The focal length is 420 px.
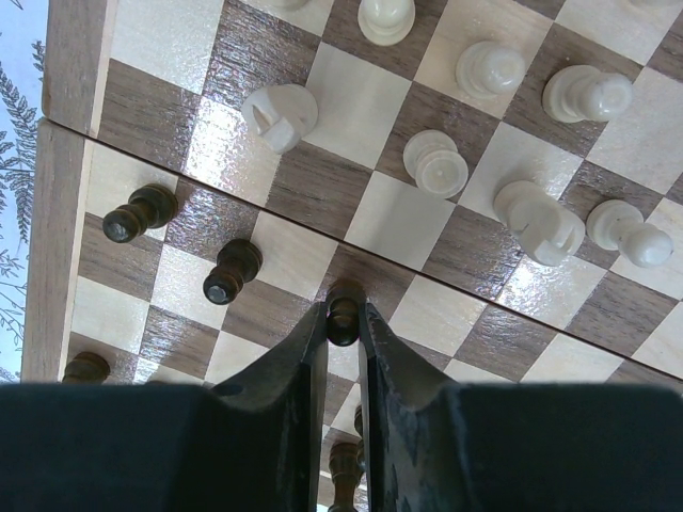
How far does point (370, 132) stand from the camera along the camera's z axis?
0.445 feet

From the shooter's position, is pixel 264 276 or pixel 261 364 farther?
pixel 264 276

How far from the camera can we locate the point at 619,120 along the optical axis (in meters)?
0.13

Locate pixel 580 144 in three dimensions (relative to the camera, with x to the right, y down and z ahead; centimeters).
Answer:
(7.5, -3.7, 13.3)

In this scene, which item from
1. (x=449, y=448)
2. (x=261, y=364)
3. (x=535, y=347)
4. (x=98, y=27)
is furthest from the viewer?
(x=535, y=347)

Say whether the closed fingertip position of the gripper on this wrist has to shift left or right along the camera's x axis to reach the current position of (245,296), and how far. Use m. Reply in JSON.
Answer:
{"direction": "left", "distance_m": 0.038}

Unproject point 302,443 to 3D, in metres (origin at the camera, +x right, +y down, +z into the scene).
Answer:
(-0.007, 0.031, 0.071)

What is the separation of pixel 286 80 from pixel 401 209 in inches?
2.22

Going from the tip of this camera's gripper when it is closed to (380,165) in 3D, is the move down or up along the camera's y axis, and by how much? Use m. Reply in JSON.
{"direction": "up", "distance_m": 0.051}

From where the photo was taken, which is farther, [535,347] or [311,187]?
[535,347]

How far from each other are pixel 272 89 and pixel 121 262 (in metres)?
0.10

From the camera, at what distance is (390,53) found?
126 mm

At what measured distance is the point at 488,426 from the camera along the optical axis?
3.1 cm

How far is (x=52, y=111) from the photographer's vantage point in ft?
0.46

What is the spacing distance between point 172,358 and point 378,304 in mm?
95

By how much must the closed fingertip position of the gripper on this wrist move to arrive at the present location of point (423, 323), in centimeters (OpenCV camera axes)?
(3.2, 0.6, 1.5)

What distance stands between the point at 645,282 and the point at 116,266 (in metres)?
0.20

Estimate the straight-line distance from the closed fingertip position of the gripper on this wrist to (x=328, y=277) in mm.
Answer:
17

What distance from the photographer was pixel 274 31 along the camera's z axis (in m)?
0.13

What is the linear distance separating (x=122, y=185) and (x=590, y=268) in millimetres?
172

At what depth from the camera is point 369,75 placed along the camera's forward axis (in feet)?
0.42

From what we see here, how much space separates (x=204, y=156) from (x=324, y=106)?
1.78 inches

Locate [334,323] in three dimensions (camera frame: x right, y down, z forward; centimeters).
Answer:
(-0.4, 2.1, 14.0)

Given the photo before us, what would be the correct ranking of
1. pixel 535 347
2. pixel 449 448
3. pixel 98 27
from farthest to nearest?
pixel 535 347
pixel 98 27
pixel 449 448

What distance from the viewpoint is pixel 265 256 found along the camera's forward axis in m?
0.16

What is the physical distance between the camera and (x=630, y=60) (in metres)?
0.12
